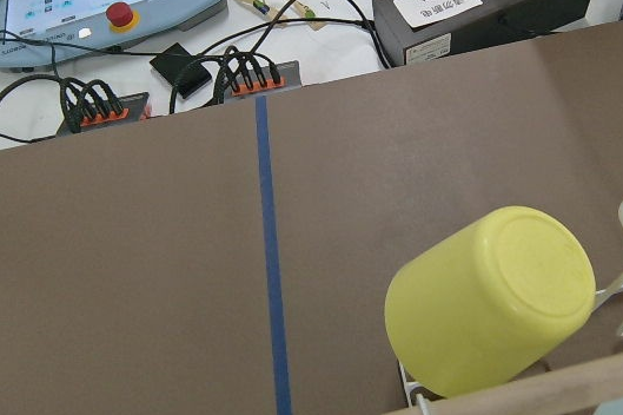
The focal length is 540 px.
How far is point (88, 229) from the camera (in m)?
0.44
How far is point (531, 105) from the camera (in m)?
0.45
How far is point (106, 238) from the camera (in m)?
0.43
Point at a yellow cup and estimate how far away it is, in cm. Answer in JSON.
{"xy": [483, 303], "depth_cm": 21.7}
